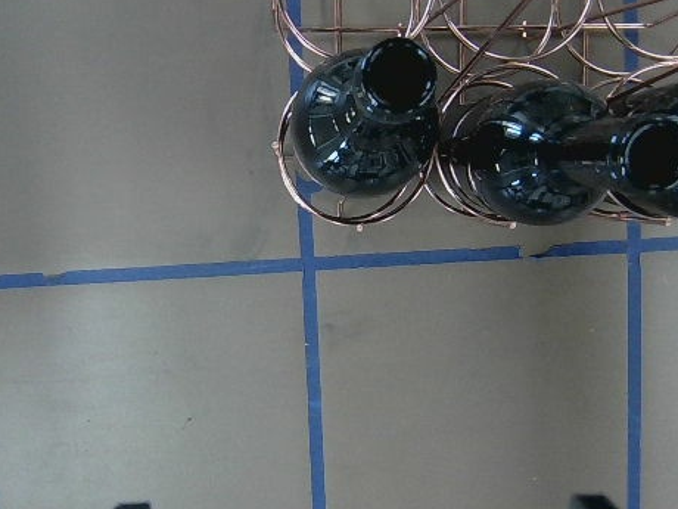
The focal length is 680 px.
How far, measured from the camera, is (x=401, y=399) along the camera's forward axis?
19.86 inches

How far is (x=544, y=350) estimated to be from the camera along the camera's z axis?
0.51m

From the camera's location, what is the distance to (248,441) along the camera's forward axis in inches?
19.70

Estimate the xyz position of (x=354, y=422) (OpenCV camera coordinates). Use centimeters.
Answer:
(1.1, 12.4, 50.4)

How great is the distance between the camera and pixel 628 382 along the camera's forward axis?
0.51 m

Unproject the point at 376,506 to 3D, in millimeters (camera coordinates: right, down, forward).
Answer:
(28, 189, 511)

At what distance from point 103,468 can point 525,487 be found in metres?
0.32

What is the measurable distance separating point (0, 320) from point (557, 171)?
39.2 cm

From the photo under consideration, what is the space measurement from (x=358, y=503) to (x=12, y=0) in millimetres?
437

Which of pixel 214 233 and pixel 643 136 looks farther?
pixel 214 233

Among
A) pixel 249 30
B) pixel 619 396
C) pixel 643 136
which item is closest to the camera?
pixel 643 136

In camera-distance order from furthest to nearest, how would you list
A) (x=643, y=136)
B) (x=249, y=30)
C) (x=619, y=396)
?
(x=619, y=396) → (x=249, y=30) → (x=643, y=136)

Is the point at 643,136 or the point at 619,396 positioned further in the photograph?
the point at 619,396

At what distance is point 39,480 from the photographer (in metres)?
0.49

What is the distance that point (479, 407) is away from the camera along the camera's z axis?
1.669 ft

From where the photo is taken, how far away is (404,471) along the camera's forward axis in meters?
0.51

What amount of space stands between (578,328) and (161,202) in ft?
1.04

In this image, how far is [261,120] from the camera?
1.574ft

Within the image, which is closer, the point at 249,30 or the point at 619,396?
the point at 249,30

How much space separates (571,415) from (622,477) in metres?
0.06

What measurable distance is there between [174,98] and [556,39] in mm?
271

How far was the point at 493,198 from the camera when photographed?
1.122 feet

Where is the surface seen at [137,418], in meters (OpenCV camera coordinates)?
(-0.148, 0.120, 0.493)
